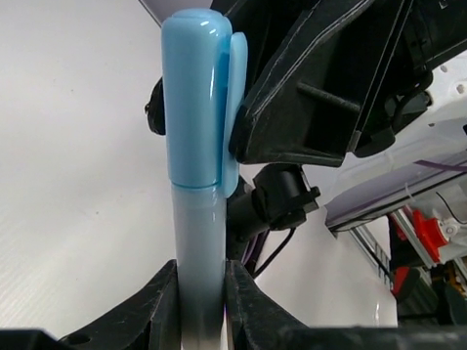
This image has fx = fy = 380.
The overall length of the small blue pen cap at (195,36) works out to 1.6 in.
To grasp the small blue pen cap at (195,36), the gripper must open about 0.6 in.
